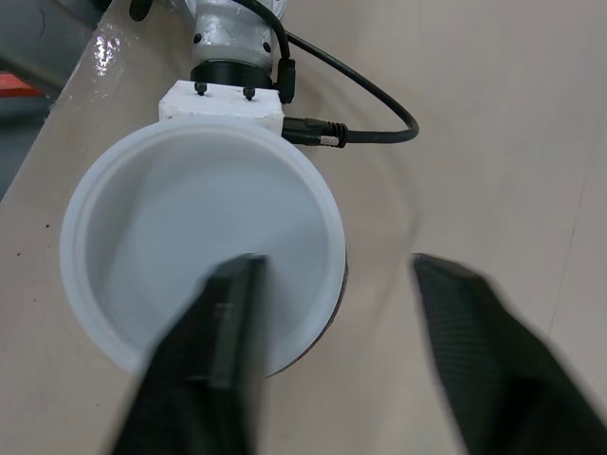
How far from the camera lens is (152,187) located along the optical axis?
3.75 inches

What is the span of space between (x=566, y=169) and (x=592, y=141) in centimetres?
3.9

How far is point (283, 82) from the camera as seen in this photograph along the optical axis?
0.706 feet

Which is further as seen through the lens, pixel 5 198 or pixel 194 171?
pixel 5 198

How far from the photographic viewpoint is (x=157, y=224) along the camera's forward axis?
3.92 inches

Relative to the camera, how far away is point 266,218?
100mm

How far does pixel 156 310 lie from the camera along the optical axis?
96 mm

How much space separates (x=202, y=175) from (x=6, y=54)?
39.1 centimetres

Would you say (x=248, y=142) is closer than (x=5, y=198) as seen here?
Yes

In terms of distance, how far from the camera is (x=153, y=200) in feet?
0.319

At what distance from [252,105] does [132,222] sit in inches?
3.06

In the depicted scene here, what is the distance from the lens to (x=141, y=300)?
0.094m

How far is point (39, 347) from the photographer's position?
21.6cm

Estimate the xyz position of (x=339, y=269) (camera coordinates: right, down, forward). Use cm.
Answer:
(0.8, 1.0, 9.2)

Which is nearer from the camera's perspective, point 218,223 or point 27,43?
point 218,223

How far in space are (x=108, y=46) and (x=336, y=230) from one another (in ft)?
0.817

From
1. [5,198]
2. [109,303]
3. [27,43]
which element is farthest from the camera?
[27,43]

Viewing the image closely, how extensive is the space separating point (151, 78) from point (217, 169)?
0.200 metres

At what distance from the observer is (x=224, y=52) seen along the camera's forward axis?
0.196 meters

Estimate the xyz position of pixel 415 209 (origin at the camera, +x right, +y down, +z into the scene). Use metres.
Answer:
(0.081, -0.014, 0.272)

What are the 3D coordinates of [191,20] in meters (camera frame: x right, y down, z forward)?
(-0.065, -0.118, 0.207)

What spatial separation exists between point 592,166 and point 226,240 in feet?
1.147

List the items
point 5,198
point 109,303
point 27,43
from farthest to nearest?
point 27,43
point 5,198
point 109,303
